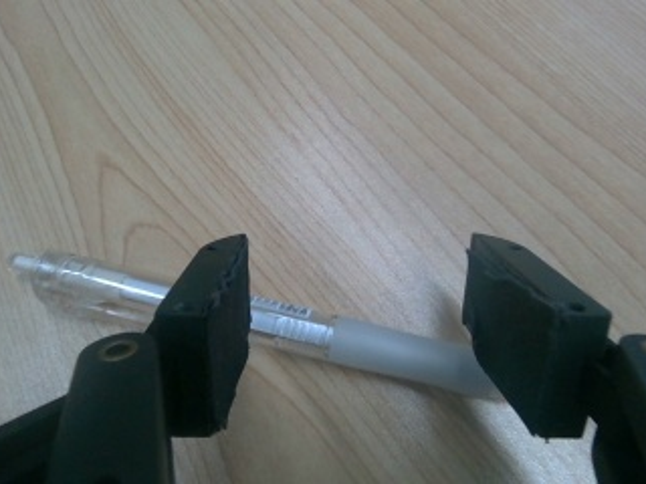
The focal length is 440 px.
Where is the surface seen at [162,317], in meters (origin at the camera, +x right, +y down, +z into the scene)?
(-0.024, 0.012, 0.066)

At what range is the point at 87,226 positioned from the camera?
13.6cm

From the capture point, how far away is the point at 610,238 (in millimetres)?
123

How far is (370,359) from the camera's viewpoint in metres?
0.107

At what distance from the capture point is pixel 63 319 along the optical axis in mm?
124

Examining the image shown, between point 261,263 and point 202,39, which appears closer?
point 261,263

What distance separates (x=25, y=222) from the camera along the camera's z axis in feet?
0.455

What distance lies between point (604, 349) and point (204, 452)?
9.0 centimetres

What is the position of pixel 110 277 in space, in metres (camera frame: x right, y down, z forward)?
(-0.060, 0.010, 0.122)

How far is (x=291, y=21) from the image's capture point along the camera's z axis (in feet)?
0.555

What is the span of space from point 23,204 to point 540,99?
0.173m

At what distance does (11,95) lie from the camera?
163mm

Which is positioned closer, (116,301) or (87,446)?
(87,446)

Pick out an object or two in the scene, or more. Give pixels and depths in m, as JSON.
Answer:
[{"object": "pen", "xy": [348, 339], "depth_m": 0.108}]

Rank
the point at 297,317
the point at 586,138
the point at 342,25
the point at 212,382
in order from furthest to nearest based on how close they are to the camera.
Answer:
the point at 342,25 → the point at 586,138 → the point at 297,317 → the point at 212,382

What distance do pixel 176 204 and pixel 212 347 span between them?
0.079 meters

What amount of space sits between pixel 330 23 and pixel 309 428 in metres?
0.143

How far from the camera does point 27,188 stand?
5.68 inches
